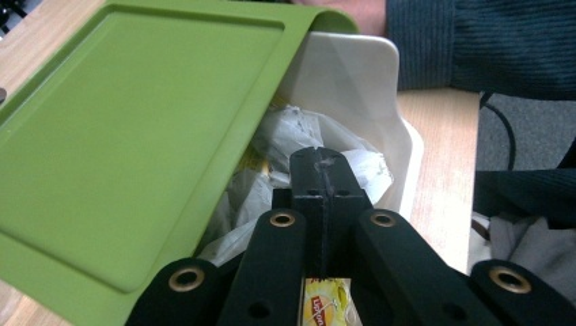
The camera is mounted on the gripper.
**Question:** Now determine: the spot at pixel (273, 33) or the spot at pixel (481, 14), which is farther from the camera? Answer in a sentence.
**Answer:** In terms of distance to the camera, between the spot at pixel (273, 33) and the spot at pixel (481, 14) the larger belongs to the spot at pixel (481, 14).

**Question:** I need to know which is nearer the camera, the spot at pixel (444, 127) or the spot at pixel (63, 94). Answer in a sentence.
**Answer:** Looking at the spot at pixel (444, 127) and the spot at pixel (63, 94), the camera sits closer to the spot at pixel (63, 94).

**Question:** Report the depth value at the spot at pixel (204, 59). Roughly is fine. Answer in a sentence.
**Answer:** From the lens, the spot at pixel (204, 59) is about 13 cm away.

